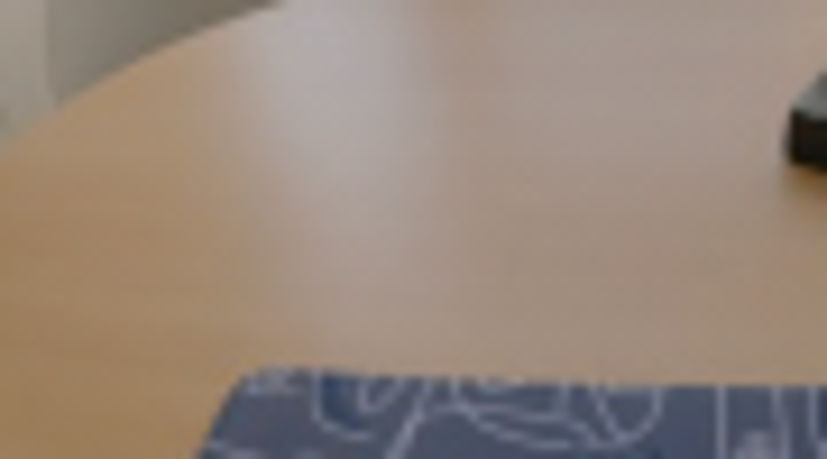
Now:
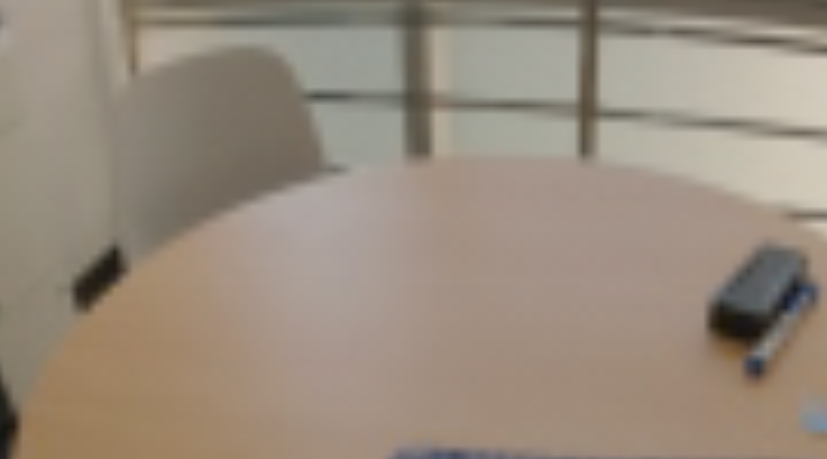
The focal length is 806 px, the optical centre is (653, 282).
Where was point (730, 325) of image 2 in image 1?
[823, 154]
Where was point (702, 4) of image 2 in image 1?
out of view
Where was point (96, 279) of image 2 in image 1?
hidden
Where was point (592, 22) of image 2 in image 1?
out of view
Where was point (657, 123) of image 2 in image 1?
out of view
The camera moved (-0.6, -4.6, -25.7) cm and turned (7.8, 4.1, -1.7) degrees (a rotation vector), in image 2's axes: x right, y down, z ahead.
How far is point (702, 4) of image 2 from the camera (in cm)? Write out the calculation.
Same point in image 1: out of view, so can't triangulate
Depth by eye ≈ 176.6 cm
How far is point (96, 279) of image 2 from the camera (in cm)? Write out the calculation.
Same point in image 1: hidden, so can't triangulate
Depth by eye ≈ 182.2 cm
